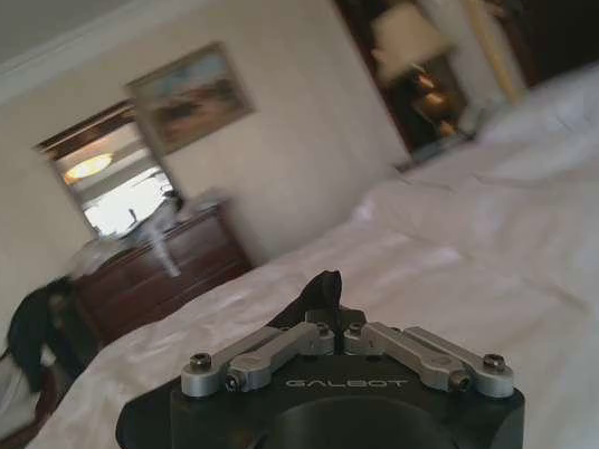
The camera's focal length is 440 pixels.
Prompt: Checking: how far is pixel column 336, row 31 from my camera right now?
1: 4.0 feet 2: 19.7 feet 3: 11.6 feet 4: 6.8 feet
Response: 3

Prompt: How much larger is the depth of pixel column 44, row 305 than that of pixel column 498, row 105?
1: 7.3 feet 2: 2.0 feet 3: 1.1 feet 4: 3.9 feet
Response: 2

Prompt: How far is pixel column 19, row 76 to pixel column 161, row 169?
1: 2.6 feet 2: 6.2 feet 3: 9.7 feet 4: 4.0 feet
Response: 4

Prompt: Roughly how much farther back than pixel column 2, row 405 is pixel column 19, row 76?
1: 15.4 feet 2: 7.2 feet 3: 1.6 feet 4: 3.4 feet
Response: 3

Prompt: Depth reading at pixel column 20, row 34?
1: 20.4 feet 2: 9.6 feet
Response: 2

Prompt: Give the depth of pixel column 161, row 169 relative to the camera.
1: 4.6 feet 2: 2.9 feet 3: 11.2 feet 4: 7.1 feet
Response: 3

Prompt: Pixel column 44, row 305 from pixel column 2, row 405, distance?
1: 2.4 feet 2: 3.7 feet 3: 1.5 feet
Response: 1

